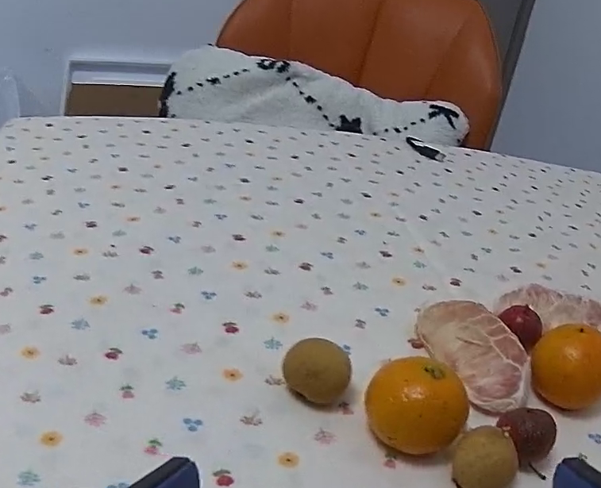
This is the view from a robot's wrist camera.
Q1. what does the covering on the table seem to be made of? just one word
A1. fabric

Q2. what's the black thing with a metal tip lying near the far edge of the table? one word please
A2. cable

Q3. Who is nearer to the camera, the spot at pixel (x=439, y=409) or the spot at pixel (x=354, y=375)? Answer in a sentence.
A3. Looking at the spot at pixel (x=439, y=409) and the spot at pixel (x=354, y=375), the camera sits closer to the spot at pixel (x=439, y=409).

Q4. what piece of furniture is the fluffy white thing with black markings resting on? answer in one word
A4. chair

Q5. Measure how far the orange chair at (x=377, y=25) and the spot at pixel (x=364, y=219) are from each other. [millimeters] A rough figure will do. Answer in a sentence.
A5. The estimated distance from the spot at pixel (x=364, y=219) to the orange chair at (x=377, y=25) is 687 mm.

